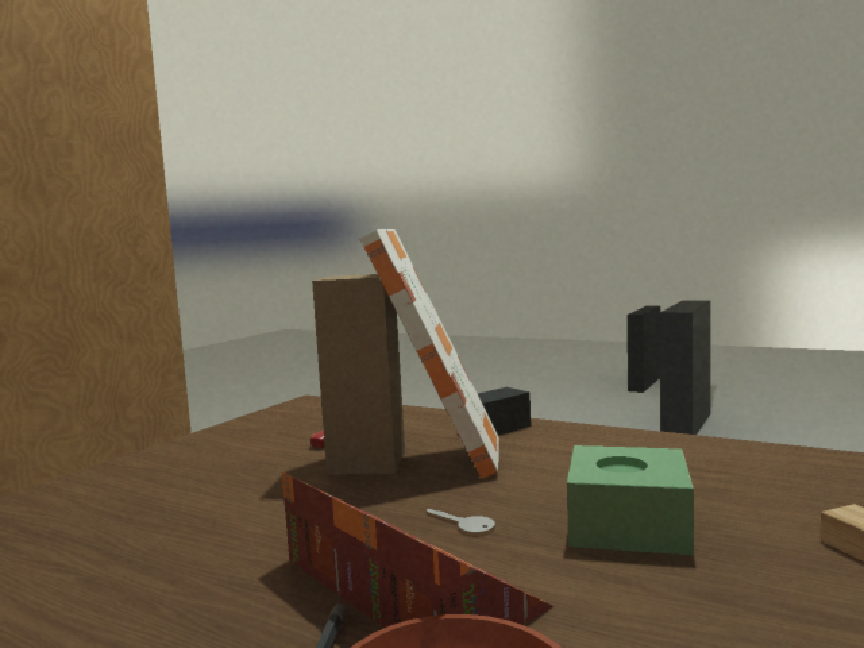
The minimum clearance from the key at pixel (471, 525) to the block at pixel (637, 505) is 4.8 cm.
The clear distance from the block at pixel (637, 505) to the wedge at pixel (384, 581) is 5.7 cm.
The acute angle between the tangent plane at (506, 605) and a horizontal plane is 90°.
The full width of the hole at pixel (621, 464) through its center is 3.2 cm.
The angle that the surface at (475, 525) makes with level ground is 2°.
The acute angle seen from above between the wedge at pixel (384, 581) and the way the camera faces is 39°.
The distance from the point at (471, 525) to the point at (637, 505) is 10.7 cm.
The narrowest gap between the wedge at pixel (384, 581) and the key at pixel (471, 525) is 2.4 cm.
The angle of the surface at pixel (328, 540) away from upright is 0°.
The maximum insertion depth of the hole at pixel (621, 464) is 0.6 cm.
